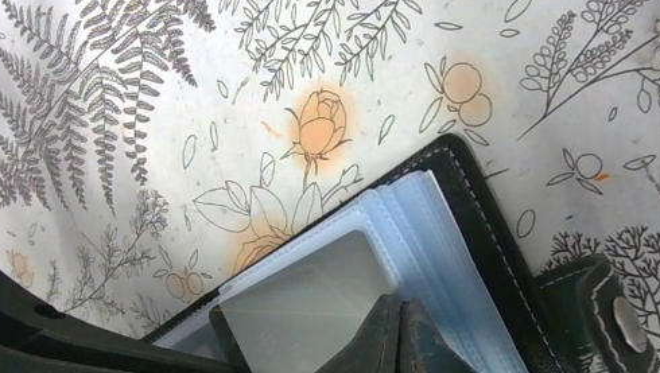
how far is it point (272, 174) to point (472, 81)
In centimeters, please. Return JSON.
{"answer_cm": 7}
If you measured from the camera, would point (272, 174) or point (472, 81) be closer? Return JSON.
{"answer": "point (472, 81)"}
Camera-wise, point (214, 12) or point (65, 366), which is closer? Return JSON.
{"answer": "point (65, 366)"}
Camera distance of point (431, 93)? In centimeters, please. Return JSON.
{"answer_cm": 15}
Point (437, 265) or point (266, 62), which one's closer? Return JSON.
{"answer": "point (437, 265)"}
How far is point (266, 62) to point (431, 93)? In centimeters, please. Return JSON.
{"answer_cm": 6}
